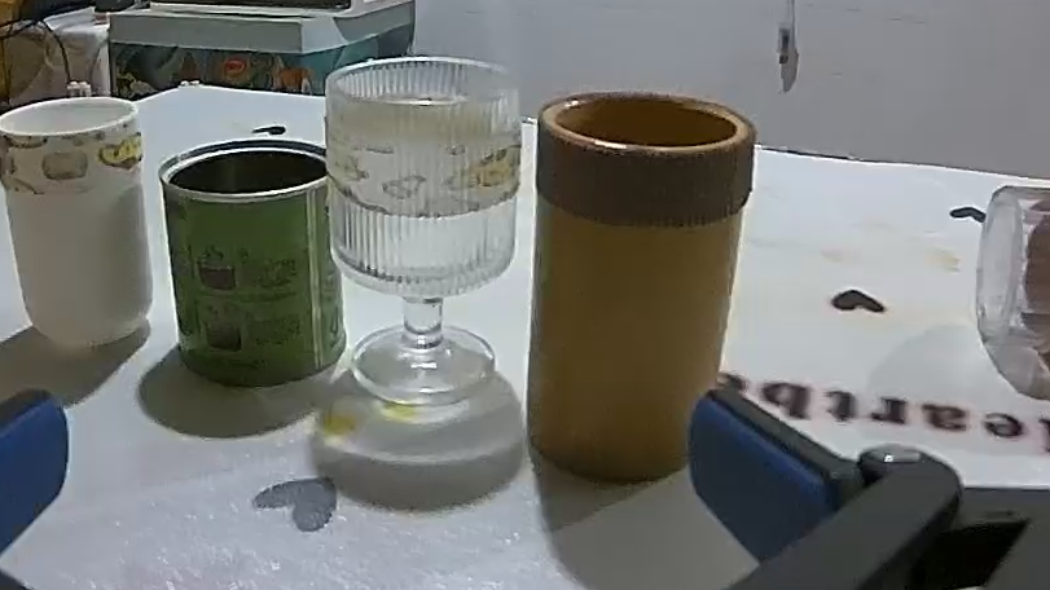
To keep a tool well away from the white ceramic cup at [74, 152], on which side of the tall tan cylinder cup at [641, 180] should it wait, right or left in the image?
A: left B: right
B
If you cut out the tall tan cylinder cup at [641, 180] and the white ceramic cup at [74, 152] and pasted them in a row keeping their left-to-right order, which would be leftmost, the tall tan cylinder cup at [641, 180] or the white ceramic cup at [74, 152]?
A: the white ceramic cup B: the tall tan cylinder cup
A
